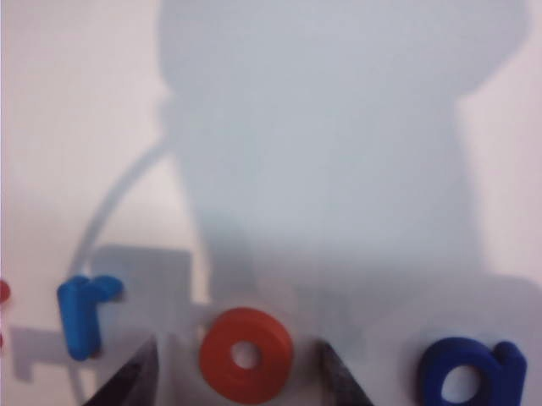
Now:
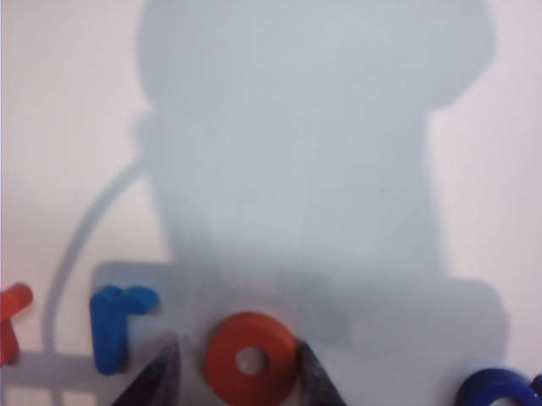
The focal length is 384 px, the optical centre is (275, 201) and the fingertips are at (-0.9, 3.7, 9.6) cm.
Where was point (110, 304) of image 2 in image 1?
[76, 293]
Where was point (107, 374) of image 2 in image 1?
[79, 359]
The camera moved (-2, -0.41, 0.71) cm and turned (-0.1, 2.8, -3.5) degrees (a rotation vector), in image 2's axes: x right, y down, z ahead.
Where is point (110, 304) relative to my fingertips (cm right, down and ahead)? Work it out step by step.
Same point in image 1: (76, 293)
Lens distortion: small
Without the rotation = (76, 293) rotated by (0.1, -2.8, 3.5) degrees = (46, 282)
Parallax in x = 46 - 110 = -64 px
Pixels from centre = 46 - 275 = -229 px
Depth = (focal length * move right - pixels from centre * move ahead) / parallax = (384 * (-2) - (-229) * 0.71) / (-64) = (-768 - (-162.59)) / (-64) = -605.41 / (-64) = 9.5 cm
Right of the camera = (x - centre x) * depth / focal length = (110 - 275) * 9.5 / 384 = -4.1 cm
Down from the camera = (y - centre y) * depth / focal length = (304 - 201) * 9.5 / 384 = 2.5 cm
From the fingertips = (right, down, depth) - fingertips = (-4.1, 2.5, 9.5) - (-0.9, 3.7, 9.6) = (-3.2, -1.2, -0.1) cm
Would closing now pinch that exact spot? maybe
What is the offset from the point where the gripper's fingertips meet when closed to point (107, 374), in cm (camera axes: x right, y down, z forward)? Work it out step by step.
Same point in image 1: (79, 359)
Lens distortion: small
Without the rotation = (79, 359) rotated by (0.1, -2.8, 3.5) degrees = (45, 349)
Parallax in x = 45 - 107 = -62 px
Pixels from centre = 45 - 275 = -230 px
Depth = (focal length * move right - pixels from centre * move ahead) / parallax = (384 * (-2) - (-230) * 0.71) / (-62) = (-768 - (-163.3)) / (-62) = -604.7 / (-62) = 9.8 cm
Right of the camera = (x - centre x) * depth / focal length = (107 - 275) * 9.8 / 384 = -4.3 cm
Down from the camera = (y - centre y) * depth / focal length = (374 - 201) * 9.8 / 384 = 4.4 cm
From the fingertips = (right, down, depth) - fingertips = (-4.3, 4.4, 9.8) - (-0.9, 3.7, 9.6) = (-3.4, 0.7, 0.2) cm
Would closing now pinch that exact spot? maybe
